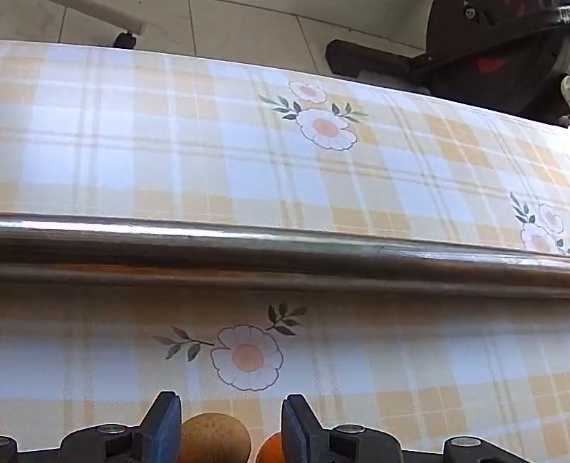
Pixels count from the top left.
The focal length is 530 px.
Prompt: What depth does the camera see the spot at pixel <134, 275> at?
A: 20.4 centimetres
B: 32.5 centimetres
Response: A

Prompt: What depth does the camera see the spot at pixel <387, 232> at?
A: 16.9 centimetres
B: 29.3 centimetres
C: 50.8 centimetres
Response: B

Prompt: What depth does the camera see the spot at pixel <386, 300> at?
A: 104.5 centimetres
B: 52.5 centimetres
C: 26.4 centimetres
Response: C

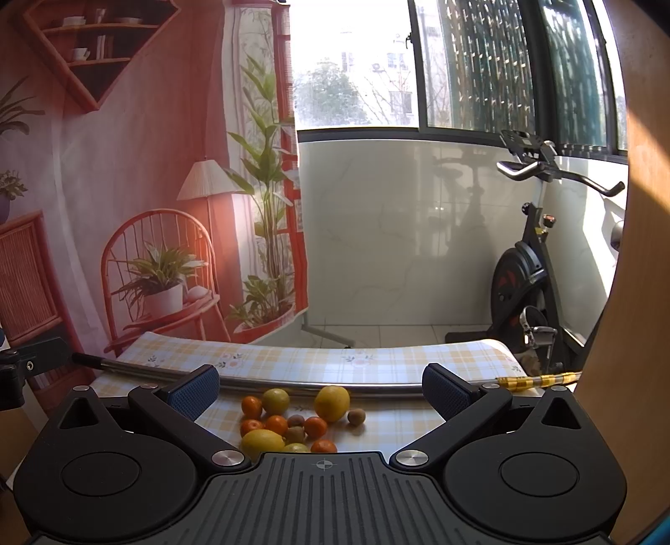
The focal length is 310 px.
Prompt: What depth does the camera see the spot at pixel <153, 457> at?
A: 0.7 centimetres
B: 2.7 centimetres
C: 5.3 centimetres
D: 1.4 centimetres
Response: C

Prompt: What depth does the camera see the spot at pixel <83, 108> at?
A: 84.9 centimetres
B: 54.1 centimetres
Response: B

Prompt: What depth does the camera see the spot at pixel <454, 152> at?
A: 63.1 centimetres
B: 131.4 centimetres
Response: B

